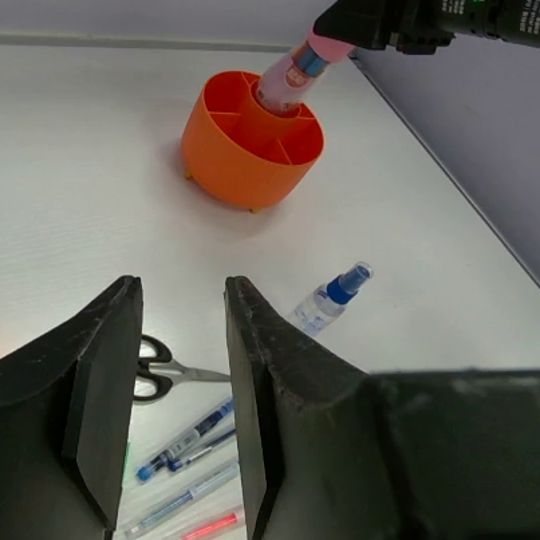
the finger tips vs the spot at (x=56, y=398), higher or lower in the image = Higher.
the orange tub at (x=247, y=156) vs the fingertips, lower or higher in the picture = Higher.
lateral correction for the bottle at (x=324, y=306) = Right.
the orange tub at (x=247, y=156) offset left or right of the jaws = 0.05 meters right.
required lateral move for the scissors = Left.
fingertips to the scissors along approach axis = 0.11 meters.
